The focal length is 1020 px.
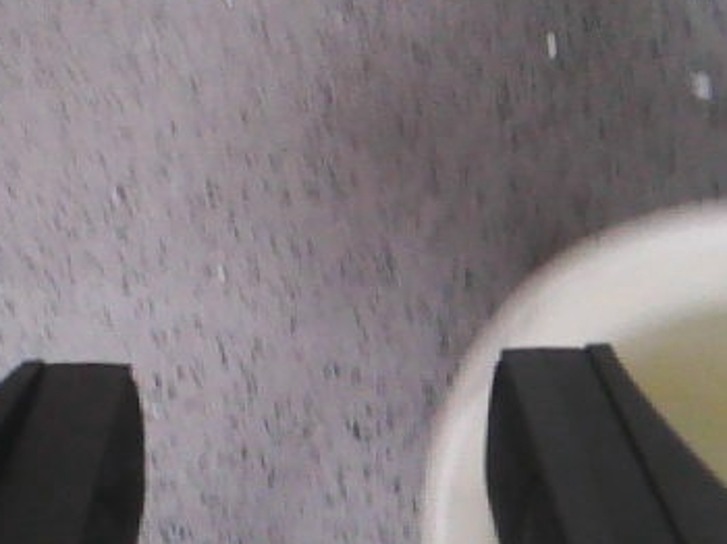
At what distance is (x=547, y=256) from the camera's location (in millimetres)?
276

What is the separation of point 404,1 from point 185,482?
0.15m

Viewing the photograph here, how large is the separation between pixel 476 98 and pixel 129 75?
0.10m

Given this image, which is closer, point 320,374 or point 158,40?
point 320,374

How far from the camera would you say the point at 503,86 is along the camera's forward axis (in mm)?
286

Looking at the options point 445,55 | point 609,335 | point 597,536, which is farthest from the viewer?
point 445,55

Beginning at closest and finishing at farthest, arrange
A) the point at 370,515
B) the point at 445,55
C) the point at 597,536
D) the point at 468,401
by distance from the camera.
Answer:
the point at 597,536, the point at 468,401, the point at 370,515, the point at 445,55

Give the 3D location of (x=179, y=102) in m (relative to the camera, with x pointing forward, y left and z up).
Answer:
(0.300, 0.055, 0.050)

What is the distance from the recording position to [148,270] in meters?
0.29

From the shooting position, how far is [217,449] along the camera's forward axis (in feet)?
0.92

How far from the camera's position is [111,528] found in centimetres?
9.6

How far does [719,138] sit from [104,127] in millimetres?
173

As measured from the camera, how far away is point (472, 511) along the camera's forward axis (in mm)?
147

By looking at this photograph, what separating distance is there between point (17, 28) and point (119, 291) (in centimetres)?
9.3

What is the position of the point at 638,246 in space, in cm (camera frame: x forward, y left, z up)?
(15.0, -3.9, 0.4)

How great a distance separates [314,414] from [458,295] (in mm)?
49

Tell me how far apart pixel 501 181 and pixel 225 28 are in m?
0.10

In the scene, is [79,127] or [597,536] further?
[79,127]

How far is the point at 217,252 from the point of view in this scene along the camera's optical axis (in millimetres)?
290

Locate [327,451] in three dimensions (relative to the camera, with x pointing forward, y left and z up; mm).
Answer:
(275, 10, -47)

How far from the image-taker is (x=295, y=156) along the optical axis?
11.47 inches

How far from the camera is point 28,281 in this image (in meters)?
0.30

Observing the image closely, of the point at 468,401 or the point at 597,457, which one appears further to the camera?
the point at 468,401
